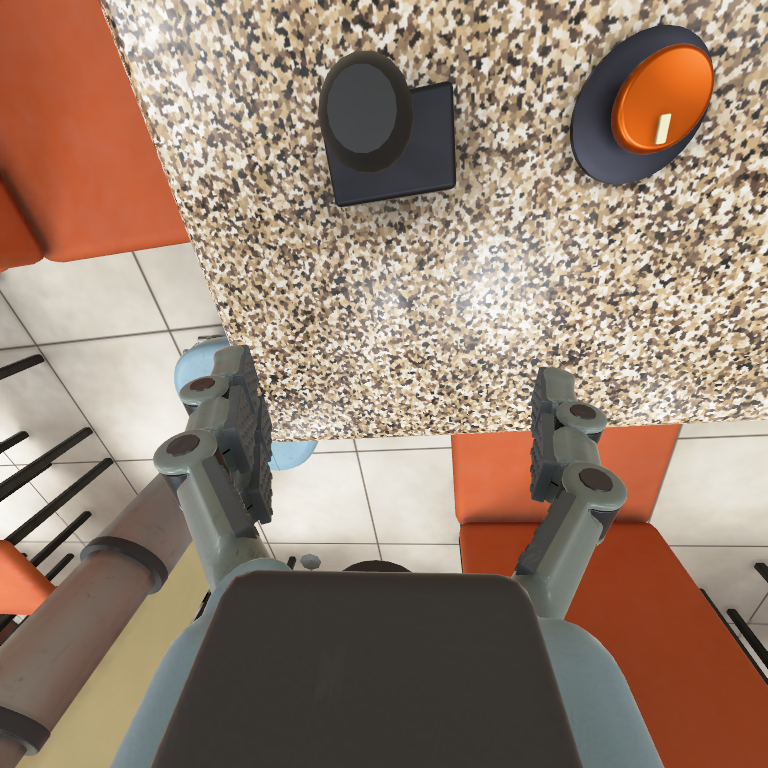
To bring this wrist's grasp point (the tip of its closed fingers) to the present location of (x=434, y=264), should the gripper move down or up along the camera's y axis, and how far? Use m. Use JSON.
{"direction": "up", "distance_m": 0.113}

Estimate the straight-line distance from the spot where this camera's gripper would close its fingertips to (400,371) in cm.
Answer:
22.5

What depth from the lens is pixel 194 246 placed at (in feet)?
1.08

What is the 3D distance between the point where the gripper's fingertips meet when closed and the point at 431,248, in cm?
20.7

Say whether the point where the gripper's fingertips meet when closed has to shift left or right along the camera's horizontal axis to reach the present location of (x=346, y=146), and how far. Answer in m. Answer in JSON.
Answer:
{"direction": "left", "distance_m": 0.020}

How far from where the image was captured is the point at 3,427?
1568 millimetres

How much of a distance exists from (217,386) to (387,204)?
0.816 feet

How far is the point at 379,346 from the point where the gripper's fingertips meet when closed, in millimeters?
216

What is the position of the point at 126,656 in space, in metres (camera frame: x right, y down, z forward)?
(-0.734, 0.777, 0.946)

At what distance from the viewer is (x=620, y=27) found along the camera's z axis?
8.88 inches

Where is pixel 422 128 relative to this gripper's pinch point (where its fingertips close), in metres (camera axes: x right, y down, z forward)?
(0.021, -0.171, 0.075)

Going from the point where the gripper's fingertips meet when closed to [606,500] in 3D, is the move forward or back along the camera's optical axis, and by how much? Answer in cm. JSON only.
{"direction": "back", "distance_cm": 6.3}

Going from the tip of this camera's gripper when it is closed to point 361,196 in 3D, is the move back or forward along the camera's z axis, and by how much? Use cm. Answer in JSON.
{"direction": "forward", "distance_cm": 9.8}

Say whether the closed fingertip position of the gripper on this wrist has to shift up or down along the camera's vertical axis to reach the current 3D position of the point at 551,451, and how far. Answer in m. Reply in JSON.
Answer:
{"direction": "down", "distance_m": 0.019}

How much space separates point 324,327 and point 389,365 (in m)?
0.08

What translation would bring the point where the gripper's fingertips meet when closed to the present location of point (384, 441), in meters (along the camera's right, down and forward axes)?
(-0.003, 0.235, 1.213)

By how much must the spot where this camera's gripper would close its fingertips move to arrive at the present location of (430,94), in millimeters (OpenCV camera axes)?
(25, -186, 66)

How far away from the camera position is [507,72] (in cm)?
24.2

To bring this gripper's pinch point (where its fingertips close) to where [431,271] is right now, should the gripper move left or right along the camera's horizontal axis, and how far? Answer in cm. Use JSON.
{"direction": "right", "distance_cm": 4.0}

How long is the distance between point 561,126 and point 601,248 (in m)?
0.10
